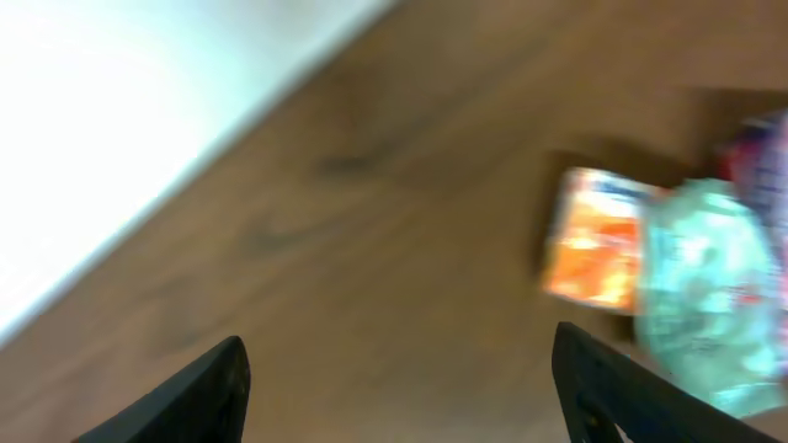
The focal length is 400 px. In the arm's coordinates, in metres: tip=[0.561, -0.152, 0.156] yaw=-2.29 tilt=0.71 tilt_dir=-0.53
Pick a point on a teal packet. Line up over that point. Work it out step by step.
Teal packet: at (707, 320)
Going straight down, the gripper lands at: (433, 343)
Gap right in the image ≈ 0.133 m
Gap up in the image ≈ 0.012 m
Image right, in the arm's axes = (cos(yaw), sin(yaw)) = (cos(-2.29), sin(-2.29)) = (-0.659, -0.752)
Image up, in the arm's axes = (-sin(yaw), cos(yaw)) = (0.752, -0.659)
Move = gap right × image right + gap up × image up = 0.133 × (-0.659, -0.752) + 0.012 × (0.752, -0.659) = (-0.079, -0.108) m
Goal = tip + move = (0.561, -0.152) + (-0.079, -0.108) = (0.482, -0.260) m
Distance to move = √((-0.079)² + (-0.108)²) = 0.134 m
Lined up already (within 0.02 m)? 0.134 ≥ 0.02, so no
